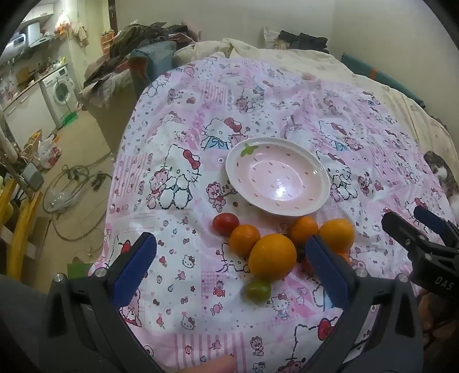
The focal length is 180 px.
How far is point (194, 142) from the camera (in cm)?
35.7
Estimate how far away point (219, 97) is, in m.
0.504
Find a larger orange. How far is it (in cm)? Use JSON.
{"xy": [273, 255], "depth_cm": 19.1}
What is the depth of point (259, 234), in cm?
23.1
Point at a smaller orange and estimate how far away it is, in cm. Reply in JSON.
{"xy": [244, 236], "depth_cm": 22.1}
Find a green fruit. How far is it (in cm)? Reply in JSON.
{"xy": [257, 290], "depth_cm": 18.3}
